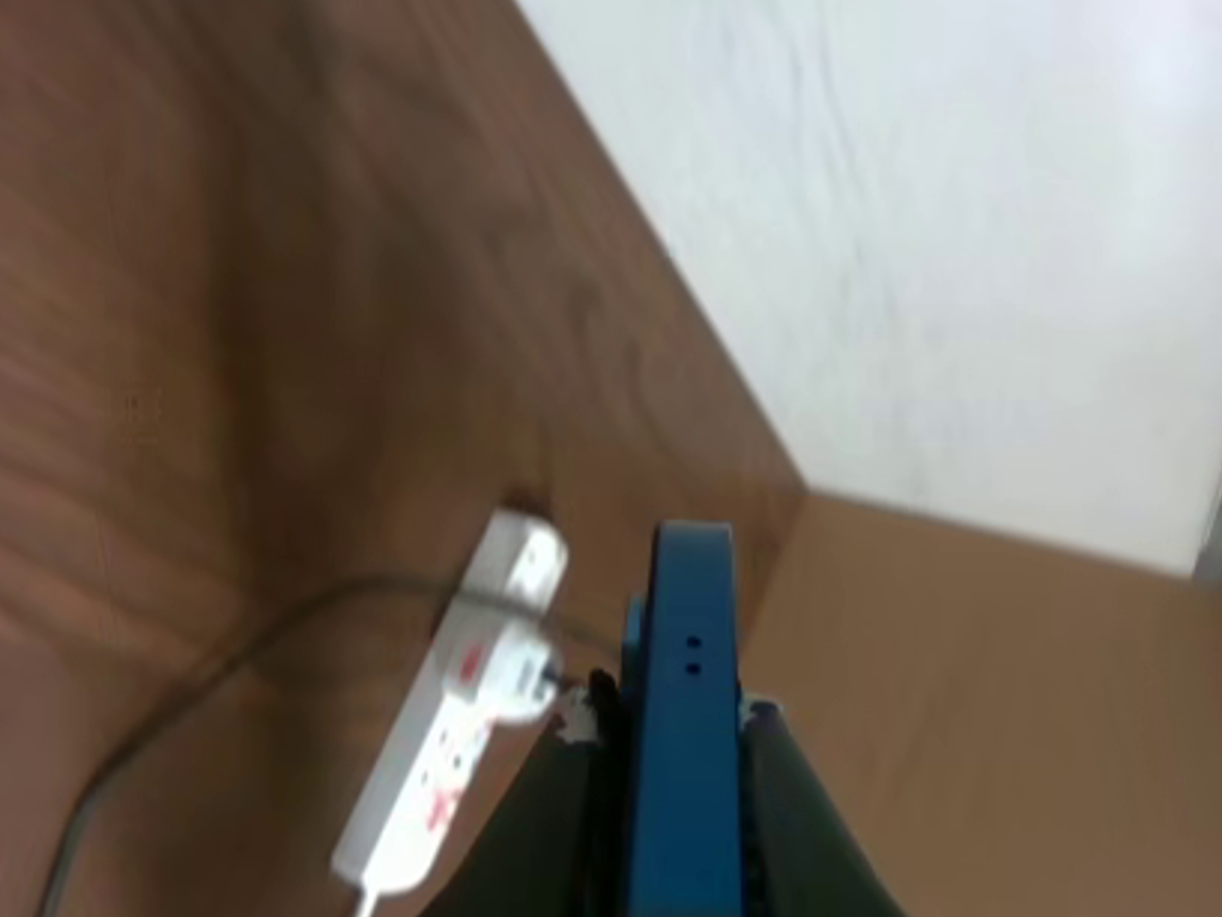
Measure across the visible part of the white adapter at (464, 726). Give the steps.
Real span ≈ 20.8 cm
Endpoints: (386, 893), (557, 532)
Span in pixels = √((557 − 386)² + (893 − 532)²) = 399 px
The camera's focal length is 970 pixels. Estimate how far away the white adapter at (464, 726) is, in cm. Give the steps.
Depth = focal length × real span / span in pixels = 970 × 20.8 / 399 = 50.6 cm
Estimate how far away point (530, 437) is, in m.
0.570
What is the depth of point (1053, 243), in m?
0.488
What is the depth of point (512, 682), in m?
0.503
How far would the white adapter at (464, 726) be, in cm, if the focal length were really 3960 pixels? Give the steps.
Depth = focal length × real span / span in pixels = 3960 × 20.8 / 399 = 206.4 cm
